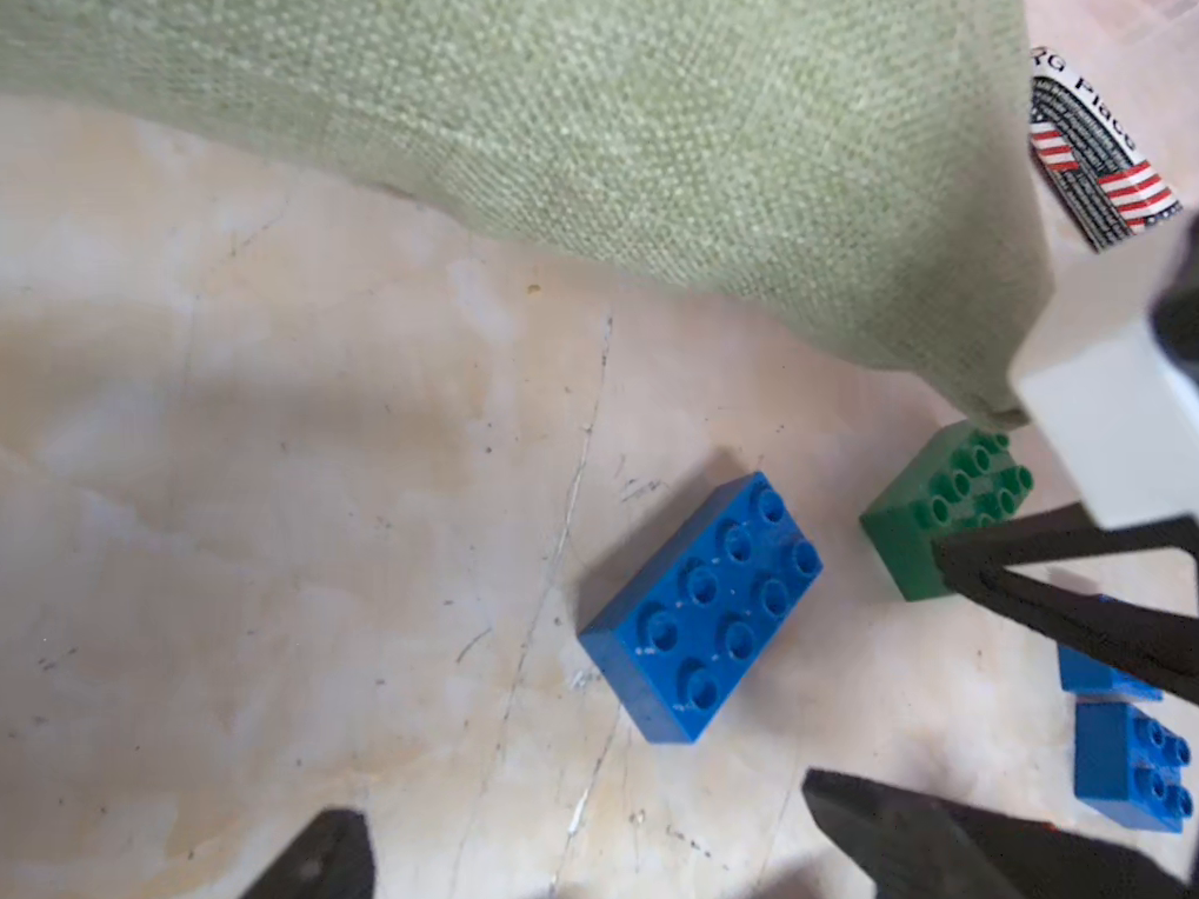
[request] To check whether a tray fits between them, you run a ruler from the blue block near 675,637 toward the green brick near 958,490. Which way in the picture does it point, right or left?
[reply] Right
[request] Which of the blue block near 675,637 or the green brick near 958,490 would a right-to-left scan of the image pass over second?
[reply] The blue block
[request] Cutting away the image from the top down, is the green brick near 958,490 gone before the blue block near 675,637?
[reply] Yes
